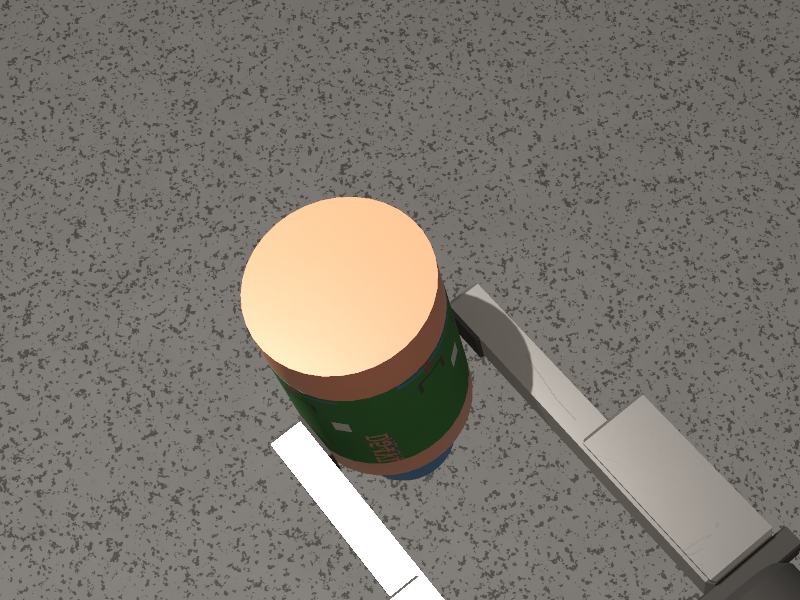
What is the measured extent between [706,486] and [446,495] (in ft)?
3.42

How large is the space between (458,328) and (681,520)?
0.08 metres

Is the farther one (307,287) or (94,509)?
(94,509)

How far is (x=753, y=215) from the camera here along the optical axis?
1.51 meters

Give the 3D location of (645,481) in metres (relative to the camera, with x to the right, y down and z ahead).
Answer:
(0.060, 0.045, 0.340)

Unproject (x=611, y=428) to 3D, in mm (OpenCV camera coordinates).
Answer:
(53, 32, 348)

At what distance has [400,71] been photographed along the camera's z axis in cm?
158.3

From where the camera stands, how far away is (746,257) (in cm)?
148.6

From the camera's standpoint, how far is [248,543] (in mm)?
1344

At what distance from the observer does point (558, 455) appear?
1.39 meters

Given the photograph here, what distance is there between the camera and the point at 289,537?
134.7 centimetres

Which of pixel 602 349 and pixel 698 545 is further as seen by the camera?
pixel 602 349

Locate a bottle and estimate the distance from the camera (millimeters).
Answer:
[361,334], 323 millimeters

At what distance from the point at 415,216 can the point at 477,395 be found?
0.711ft

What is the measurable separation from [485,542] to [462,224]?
0.35m

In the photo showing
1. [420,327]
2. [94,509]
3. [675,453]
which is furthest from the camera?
[94,509]

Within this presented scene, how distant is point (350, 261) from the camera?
0.33 m

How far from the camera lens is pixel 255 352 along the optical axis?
143.1cm
